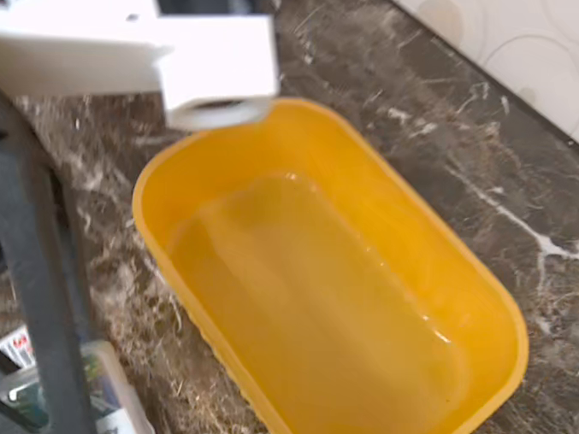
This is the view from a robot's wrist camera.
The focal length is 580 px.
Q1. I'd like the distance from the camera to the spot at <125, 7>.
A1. 15.5 cm

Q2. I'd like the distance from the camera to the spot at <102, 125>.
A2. 47.8 cm

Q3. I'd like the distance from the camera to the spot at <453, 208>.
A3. 47.2 cm

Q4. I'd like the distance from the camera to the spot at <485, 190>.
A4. 48.6 cm

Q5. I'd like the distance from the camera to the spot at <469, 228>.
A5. 46.2 cm

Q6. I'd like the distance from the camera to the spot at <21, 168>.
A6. 13.1 cm

